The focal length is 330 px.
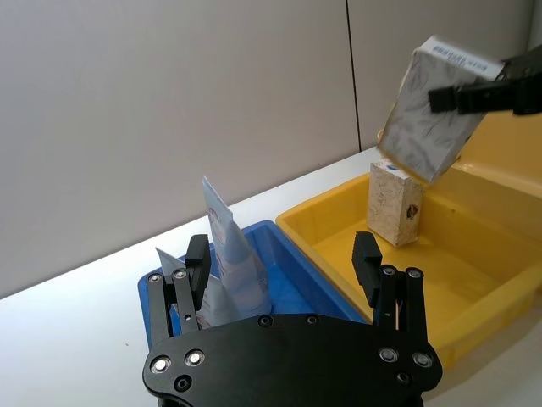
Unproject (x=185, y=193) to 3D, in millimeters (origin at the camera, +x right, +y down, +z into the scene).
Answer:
(-145, -18, 570)

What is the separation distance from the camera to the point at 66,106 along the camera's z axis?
0.434 m

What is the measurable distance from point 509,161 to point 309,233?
334 mm

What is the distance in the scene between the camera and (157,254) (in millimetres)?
526

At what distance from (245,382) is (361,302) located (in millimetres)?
225

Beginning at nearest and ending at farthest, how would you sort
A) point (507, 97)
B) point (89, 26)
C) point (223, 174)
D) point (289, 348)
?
point (289, 348) → point (507, 97) → point (89, 26) → point (223, 174)

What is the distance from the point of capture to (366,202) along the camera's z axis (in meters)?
0.489

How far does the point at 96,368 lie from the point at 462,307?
41.3 centimetres

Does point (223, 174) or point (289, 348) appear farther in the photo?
point (223, 174)

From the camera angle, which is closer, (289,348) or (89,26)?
(289,348)

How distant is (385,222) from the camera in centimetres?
44.0

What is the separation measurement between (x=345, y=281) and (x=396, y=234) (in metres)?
0.138

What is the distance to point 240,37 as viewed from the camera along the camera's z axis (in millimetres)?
499

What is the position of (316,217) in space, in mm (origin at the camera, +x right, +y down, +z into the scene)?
(63, 17, 450)

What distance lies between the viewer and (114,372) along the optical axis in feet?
1.212

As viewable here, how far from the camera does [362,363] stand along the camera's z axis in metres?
0.106

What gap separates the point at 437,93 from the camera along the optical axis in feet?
0.757

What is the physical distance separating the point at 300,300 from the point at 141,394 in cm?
19.8

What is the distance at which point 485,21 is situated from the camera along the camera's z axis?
27.39 inches

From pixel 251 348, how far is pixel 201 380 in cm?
1.9

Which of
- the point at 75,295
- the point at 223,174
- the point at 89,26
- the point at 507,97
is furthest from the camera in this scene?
the point at 223,174

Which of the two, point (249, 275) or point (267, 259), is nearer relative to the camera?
point (249, 275)

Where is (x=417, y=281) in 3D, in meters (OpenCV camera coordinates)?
(0.065, 0.034, 0.147)
